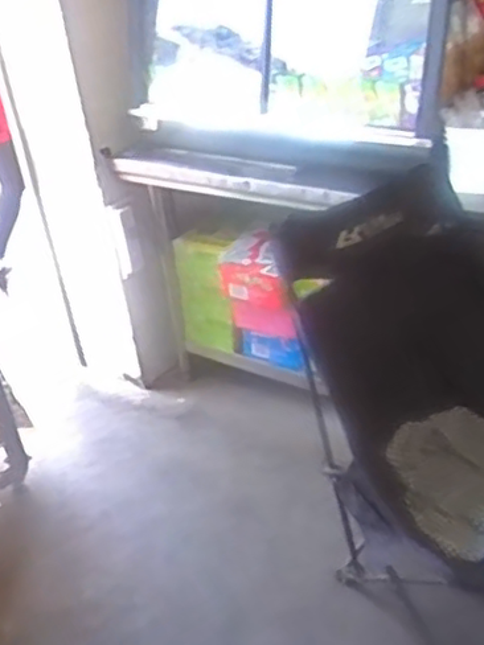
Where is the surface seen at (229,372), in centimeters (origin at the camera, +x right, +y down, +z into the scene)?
(-3.9, 16.4, 255.3)

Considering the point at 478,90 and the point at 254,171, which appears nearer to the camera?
the point at 478,90

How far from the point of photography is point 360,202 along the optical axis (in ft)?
5.394

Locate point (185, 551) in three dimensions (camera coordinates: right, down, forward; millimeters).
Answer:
(-136, 562, 1899)

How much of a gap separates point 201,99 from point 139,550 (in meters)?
1.227

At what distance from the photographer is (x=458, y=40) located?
1.779 metres

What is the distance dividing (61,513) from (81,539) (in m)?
0.121

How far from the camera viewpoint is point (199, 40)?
7.438ft

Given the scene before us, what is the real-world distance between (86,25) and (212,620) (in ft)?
4.927

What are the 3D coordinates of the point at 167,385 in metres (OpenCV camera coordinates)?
(-0.251, 0.215, 2.655)

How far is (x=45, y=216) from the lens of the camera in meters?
2.581

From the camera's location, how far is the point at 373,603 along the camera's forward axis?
1.572m

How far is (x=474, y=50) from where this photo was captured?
181.2 centimetres

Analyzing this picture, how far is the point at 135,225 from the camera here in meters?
2.379

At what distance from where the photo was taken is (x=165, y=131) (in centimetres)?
234.5

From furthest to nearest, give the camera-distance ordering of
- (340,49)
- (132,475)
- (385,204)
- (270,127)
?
(132,475)
(270,127)
(340,49)
(385,204)

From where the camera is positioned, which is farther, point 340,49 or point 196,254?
point 196,254

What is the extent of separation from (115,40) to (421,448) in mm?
1349

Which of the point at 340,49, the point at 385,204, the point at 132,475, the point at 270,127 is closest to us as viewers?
the point at 385,204

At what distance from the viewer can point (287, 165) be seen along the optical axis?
6.874 ft

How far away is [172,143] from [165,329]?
1.966 feet

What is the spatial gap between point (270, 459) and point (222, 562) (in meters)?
0.463

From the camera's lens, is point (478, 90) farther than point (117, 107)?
No
